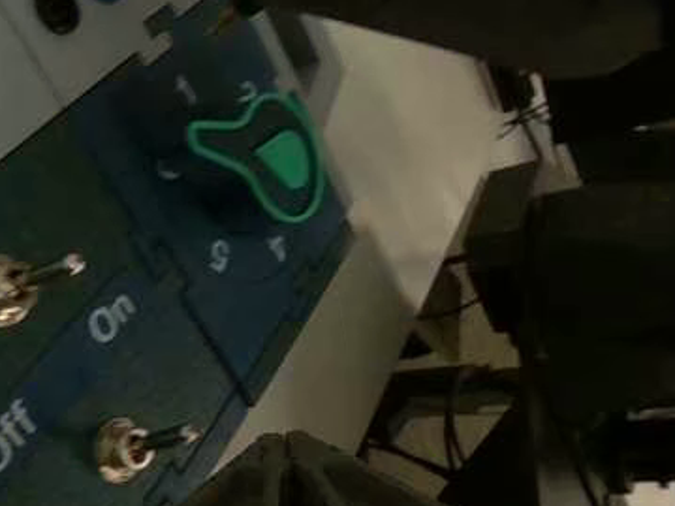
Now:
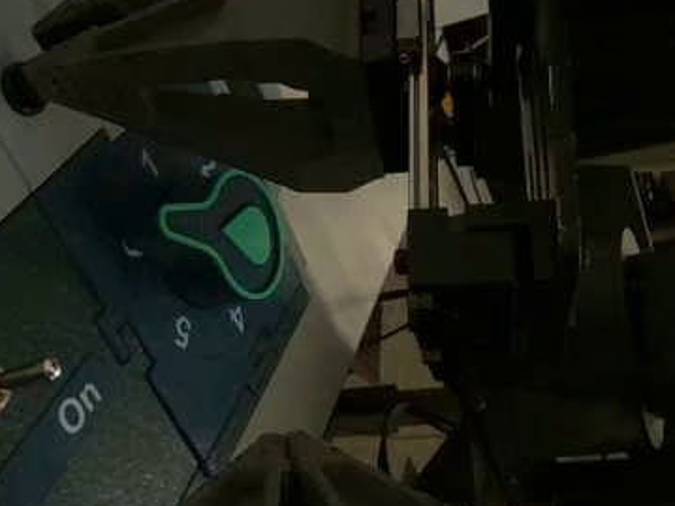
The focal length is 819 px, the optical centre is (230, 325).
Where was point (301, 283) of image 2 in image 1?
[346, 215]
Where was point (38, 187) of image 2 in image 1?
[71, 104]
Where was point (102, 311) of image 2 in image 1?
[135, 228]
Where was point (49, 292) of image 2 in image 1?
[82, 205]
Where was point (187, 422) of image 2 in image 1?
[223, 344]
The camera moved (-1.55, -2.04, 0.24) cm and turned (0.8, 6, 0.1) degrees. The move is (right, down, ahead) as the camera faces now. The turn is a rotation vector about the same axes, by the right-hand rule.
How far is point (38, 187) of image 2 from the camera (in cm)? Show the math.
In image 1: (71, 104)
Lens distortion: small
Corrected for the turn = (71, 104) rotated by (-0.8, -6, -0.1) degrees = (-20, 111)
Disparity in y = 111 − 187 = -76 px
Pixels from centre = 111 − 325 = -214 px
Depth = (focal length × move down − pixels from centre × move ahead) ÷ disparity = (819 × (-2.04) − (-214) × 0.24) ÷ (-76) = (-1670.76 − (-51.36)) ÷ (-76) = -1619.4 ÷ (-76) = 21.3 cm
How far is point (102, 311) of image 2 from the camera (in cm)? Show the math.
In image 1: (135, 228)
Lens distortion: small
Corrected for the turn = (135, 228) rotated by (-0.8, -6, -0.1) degrees = (47, 238)
Disparity in y = 238 − 311 = -73 px
Pixels from centre = 238 − 325 = -87 px
Depth = (focal length × move down − pixels from centre × move ahead) ÷ disparity = (819 × (-2.04) − (-87) × 0.24) ÷ (-73) = (-1670.76 − (-20.88)) ÷ (-73) = -1649.88 ÷ (-73) = 22.6 cm
